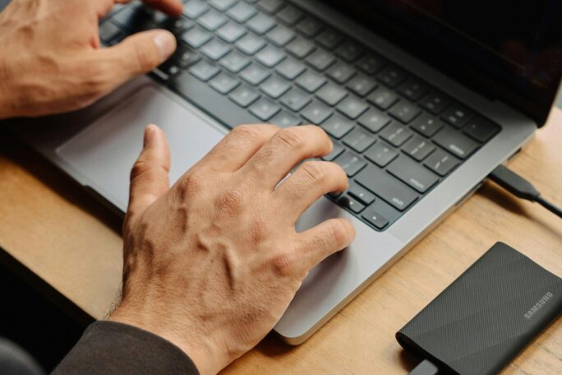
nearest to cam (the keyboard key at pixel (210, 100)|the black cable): The black cable.
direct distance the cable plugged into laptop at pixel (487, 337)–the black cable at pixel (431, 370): 4 centimeters.
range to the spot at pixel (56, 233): 75 centimeters.
